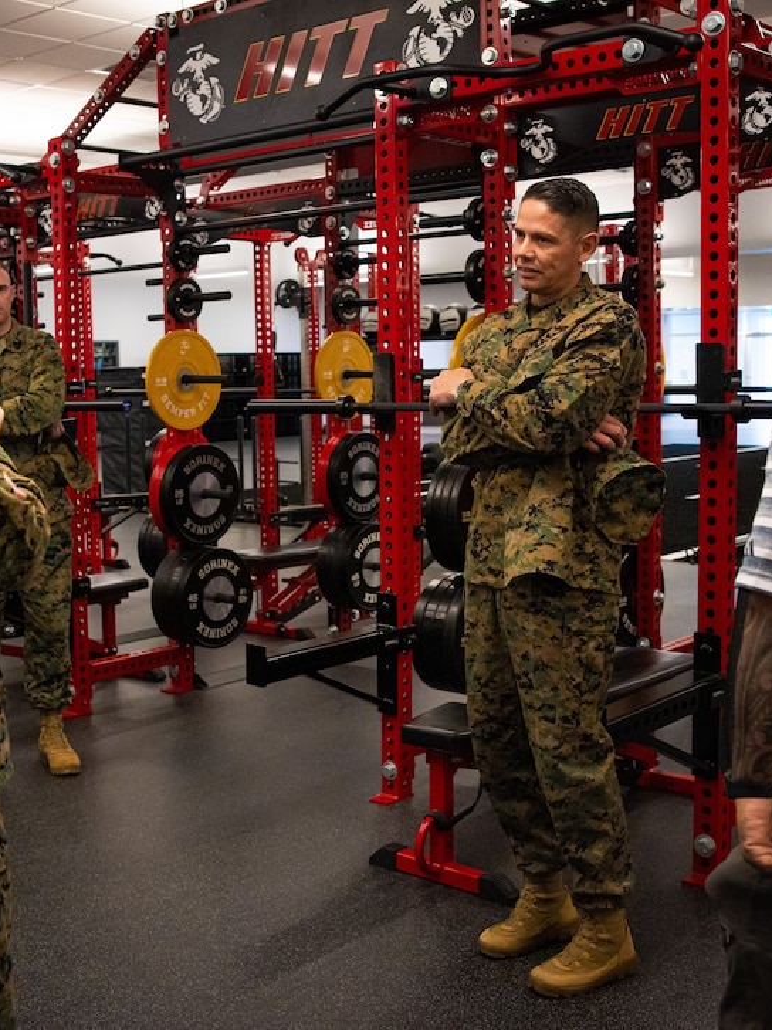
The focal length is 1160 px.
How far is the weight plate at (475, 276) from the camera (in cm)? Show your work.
Edges: (477, 248), (479, 304)
True size: about 20.6 cm
Size in pixels = sqrt((479 - 477)^2 + (304 - 248)^2) = 56 px
Distance = focal length * true size / size in pixels = 1160 * 20.6 / 56 = 426.7 cm
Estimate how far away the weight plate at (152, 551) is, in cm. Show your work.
Edges: (149, 517), (149, 576)
True size: about 30.9 cm
Size in pixels = 576 - 517 = 59 px
Distance = focal length * true size / size in pixels = 1160 * 30.9 / 59 = 607.5 cm
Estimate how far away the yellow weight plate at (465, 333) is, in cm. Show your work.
Edges: (479, 309), (448, 369)
True size: about 20.5 cm
Size in pixels = sqrt((479 - 448)^2 + (369 - 309)^2) = 68 px
Distance = focal length * true size / size in pixels = 1160 * 20.5 / 68 = 349.7 cm
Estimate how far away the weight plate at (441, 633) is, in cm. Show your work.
Edges: (444, 575), (446, 692)
True size: about 34.2 cm
Size in pixels = sqrt((446 - 444)^2 + (692 - 575)^2) = 117 px
Distance = focal length * true size / size in pixels = 1160 * 34.2 / 117 = 339.1 cm
